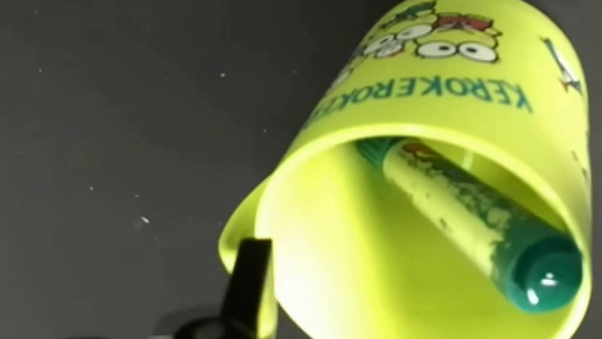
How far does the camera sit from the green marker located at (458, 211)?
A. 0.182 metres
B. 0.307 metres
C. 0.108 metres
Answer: A
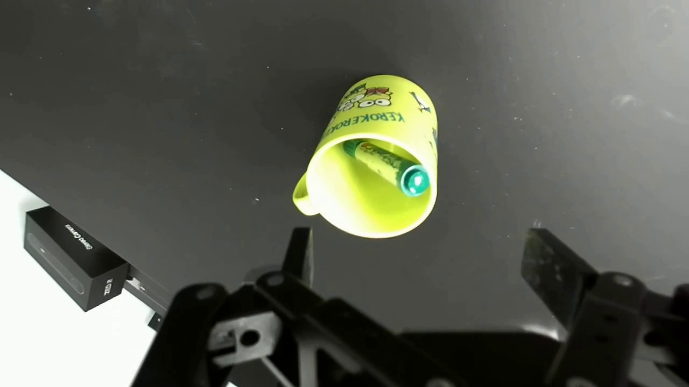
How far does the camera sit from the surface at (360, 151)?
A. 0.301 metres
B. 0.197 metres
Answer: A
